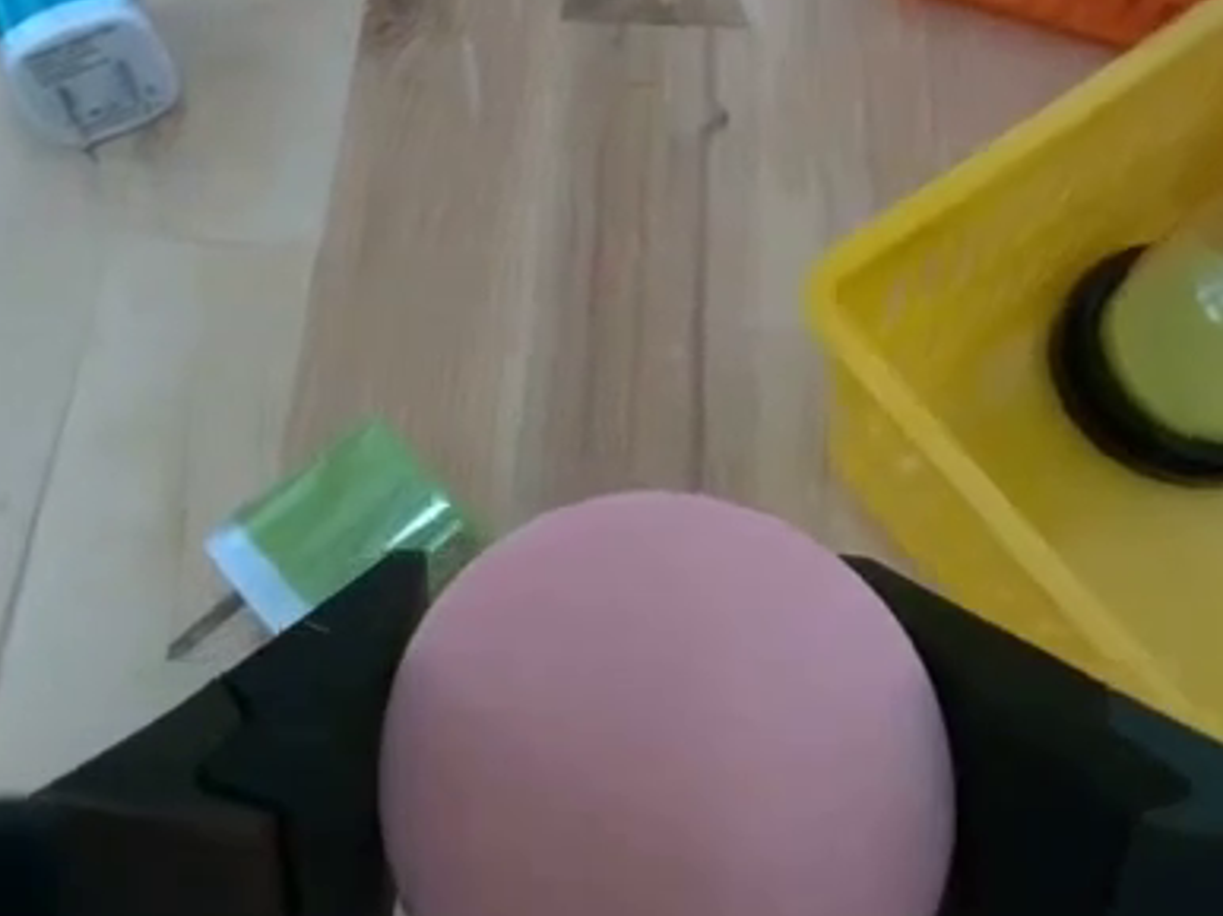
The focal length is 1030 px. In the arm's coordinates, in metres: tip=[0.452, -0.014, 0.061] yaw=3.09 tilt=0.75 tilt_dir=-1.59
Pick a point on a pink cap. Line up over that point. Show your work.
Pink cap: pixel (670, 793)
Where the gripper would land: (635, 602)
Offset right in the image ≈ 0.000 m
Offset up in the image ≈ -0.021 m
Image right, in the arm's axes = (cos(yaw), sin(yaw)) = (cos(3.09), sin(3.09)) = (-0.999, 0.052)
Image up, in the arm's axes = (-sin(yaw), cos(yaw)) = (-0.052, -0.999)
Move = offset right × image right + offset up × image up = 0.000 × (-0.999, 0.052) + (-0.021) × (-0.052, -0.999) = (0.001, 0.021) m
Target = tip + move = (0.452, -0.014) + (0.001, 0.021) = (0.453, 0.007) m
Distance to move = √(0.001² + 0.021²) = 0.021 m
Lined up before moving (within 0.02 m)? 0.021 ≥ 0.02, so no
